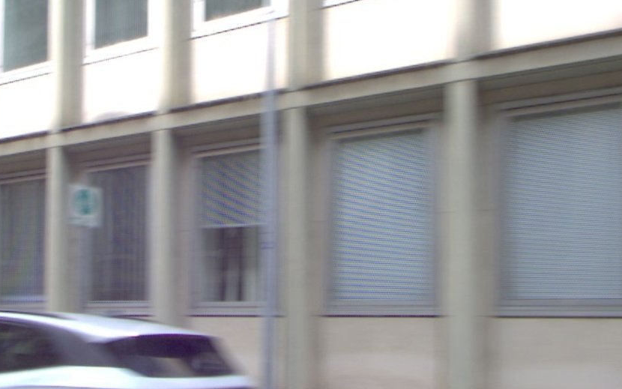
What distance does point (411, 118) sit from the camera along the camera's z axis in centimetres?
908

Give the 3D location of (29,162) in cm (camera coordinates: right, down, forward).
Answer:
(-449, -54, 1140)

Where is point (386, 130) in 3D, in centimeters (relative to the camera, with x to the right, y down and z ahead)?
(85, -71, 917)

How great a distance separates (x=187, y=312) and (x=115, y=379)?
5.63 meters

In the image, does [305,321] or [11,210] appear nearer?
[305,321]

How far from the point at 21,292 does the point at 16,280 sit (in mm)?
304

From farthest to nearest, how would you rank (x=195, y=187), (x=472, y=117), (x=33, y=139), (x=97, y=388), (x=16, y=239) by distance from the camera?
(x=16, y=239), (x=33, y=139), (x=195, y=187), (x=472, y=117), (x=97, y=388)

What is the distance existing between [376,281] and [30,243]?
609 cm

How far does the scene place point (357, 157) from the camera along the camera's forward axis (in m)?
9.32

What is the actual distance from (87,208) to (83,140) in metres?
3.39

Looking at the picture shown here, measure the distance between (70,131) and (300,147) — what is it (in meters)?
3.79

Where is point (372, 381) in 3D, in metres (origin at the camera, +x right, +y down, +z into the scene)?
(0.72, 2.11, 8.74)

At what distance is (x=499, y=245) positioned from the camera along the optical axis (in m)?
8.46

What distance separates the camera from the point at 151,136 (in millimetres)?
10261

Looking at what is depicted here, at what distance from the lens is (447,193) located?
8779 mm

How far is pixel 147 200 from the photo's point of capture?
10.7 meters

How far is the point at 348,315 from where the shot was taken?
895 centimetres

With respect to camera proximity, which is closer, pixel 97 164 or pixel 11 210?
pixel 97 164

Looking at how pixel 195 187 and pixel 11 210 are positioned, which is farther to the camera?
pixel 11 210

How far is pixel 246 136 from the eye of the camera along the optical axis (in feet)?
32.5

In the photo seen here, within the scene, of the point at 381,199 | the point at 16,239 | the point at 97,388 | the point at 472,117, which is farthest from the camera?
the point at 16,239

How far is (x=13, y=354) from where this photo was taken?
4.71 m

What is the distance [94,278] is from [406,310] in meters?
4.84
